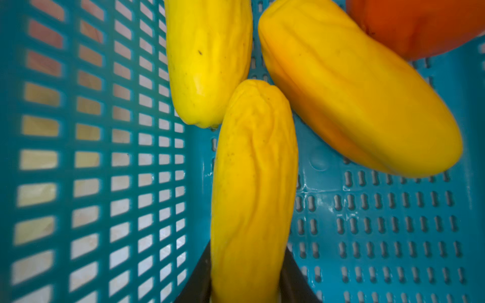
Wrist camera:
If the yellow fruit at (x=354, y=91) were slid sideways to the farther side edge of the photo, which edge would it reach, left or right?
left
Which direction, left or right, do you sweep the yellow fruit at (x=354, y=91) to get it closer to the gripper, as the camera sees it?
left
